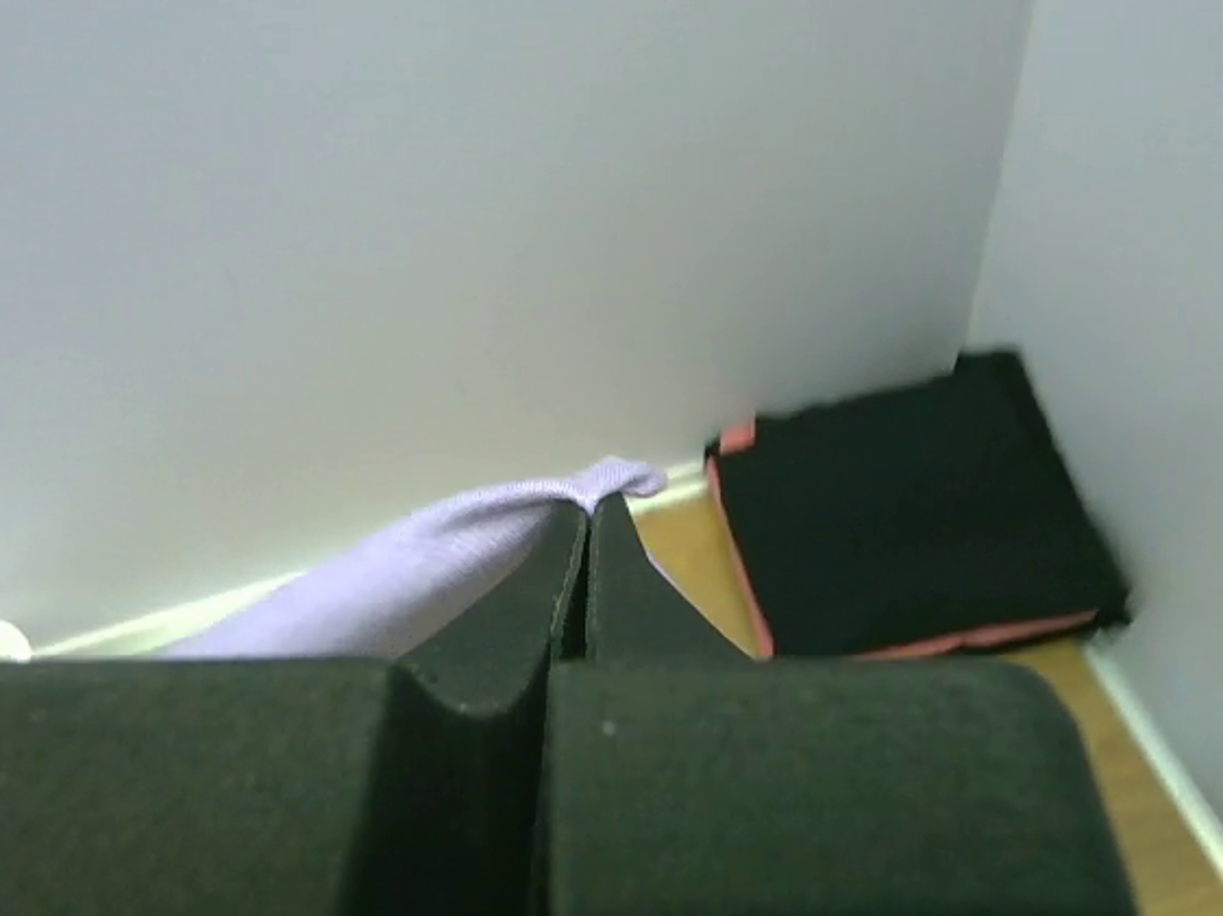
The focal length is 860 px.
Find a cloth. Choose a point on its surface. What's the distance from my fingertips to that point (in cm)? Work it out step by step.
Where the fingertips would meet: at (594, 511), depth ≈ 14.9 cm
Cloth: at (908, 523), depth ≈ 64.7 cm
Forward = object depth - fingertip depth = 64.7 - 14.9 = 49.8 cm
Right of the fingertips ≈ 21.9 cm
Down from the fingertips ≈ 7.4 cm
Straight-line distance = √(forward² + right² + down²) = √(49.8² + 21.9² + 7.4²) = 54.9 cm
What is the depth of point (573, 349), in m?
0.656
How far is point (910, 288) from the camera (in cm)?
69.9
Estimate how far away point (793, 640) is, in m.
0.612
